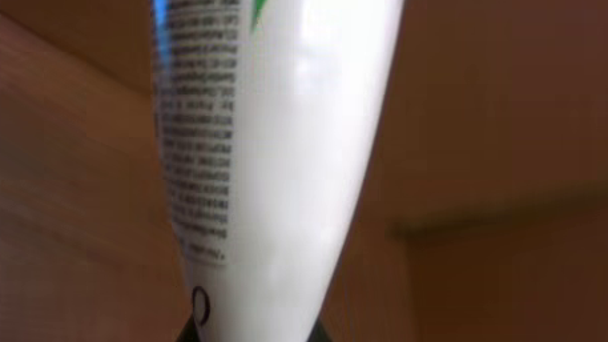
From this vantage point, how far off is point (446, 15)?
Depth: 35.5 cm.

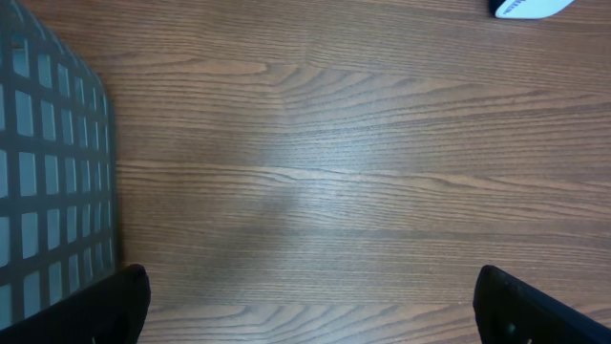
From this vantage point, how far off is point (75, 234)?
Depth: 23.1 cm.

